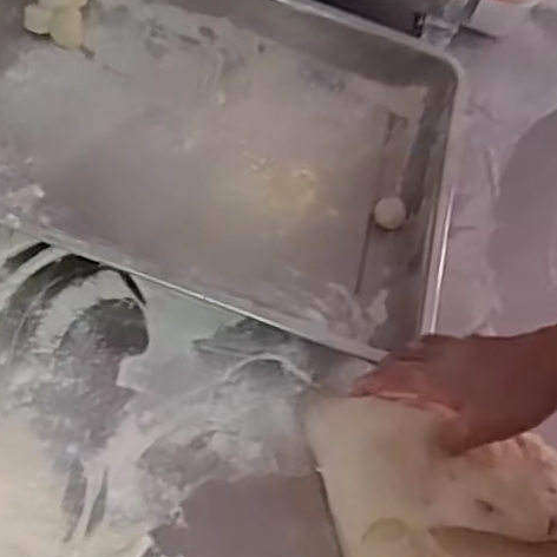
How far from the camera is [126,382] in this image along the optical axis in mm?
608

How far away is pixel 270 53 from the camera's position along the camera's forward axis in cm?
78.4

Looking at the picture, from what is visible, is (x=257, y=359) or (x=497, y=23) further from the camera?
(x=497, y=23)

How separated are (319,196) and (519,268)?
0.186 meters

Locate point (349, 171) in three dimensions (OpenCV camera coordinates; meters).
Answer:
(0.063, -0.099, 0.756)

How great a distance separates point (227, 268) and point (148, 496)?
20.2 cm

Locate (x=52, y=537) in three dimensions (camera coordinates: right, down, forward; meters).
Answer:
(-0.159, 0.182, 0.535)

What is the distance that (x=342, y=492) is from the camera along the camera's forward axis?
534 mm

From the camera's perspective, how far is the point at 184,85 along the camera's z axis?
29.26 inches

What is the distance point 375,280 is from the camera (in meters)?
0.703

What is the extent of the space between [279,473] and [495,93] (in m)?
0.474

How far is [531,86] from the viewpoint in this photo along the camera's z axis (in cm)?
86.8

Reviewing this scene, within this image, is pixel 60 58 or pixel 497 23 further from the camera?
pixel 497 23

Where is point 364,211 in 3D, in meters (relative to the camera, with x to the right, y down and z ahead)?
(0.074, -0.060, 0.738)

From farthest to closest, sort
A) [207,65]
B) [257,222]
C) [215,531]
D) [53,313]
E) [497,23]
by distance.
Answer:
[497,23] → [207,65] → [257,222] → [53,313] → [215,531]

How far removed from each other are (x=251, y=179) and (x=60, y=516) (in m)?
0.336

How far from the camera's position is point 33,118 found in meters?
0.659

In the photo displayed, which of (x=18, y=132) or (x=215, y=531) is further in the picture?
(x=18, y=132)

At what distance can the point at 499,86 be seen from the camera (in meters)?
0.857

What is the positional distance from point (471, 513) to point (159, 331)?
0.877 ft

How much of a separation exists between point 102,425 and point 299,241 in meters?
0.237

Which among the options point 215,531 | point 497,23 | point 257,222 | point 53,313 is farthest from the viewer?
point 497,23

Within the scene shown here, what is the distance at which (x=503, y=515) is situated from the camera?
51.5 centimetres
